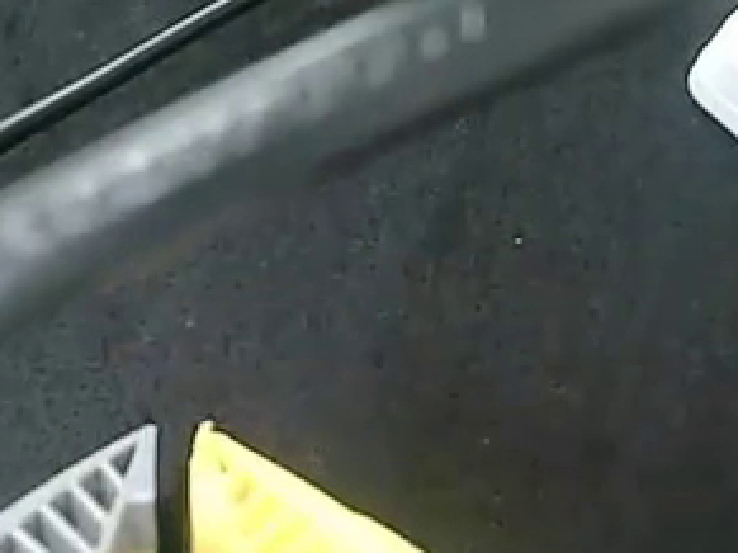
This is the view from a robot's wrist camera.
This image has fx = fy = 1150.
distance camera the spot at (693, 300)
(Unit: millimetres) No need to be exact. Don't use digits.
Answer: One hundred sixty millimetres.
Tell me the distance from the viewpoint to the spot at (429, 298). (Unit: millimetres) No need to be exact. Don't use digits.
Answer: One hundred sixty millimetres.
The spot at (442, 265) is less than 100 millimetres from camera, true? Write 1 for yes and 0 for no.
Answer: 0
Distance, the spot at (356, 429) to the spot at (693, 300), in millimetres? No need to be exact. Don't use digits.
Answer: Forty-eight millimetres.
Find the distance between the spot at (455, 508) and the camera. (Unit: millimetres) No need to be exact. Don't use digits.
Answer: One hundred fifty-six millimetres.
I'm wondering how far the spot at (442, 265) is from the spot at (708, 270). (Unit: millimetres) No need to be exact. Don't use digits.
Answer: Thirty-five millimetres.
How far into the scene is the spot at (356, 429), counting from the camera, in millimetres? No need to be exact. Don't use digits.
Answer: One hundred fifty-seven millimetres.
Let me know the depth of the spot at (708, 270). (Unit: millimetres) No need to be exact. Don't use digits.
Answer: One hundred sixty-one millimetres.
